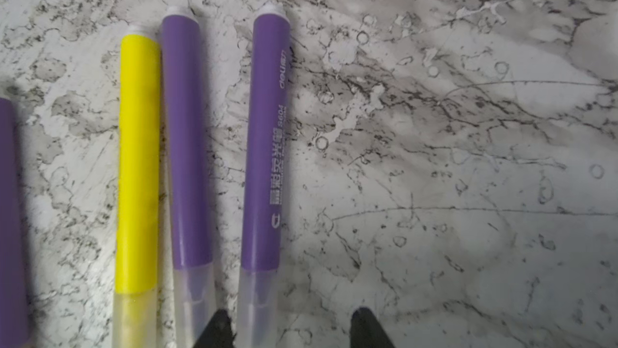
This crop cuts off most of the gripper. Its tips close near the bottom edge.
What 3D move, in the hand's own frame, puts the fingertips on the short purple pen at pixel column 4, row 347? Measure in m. left: 0.11; down: 0.03; forward: 0.01
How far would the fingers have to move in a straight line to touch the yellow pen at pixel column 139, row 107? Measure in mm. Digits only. 96
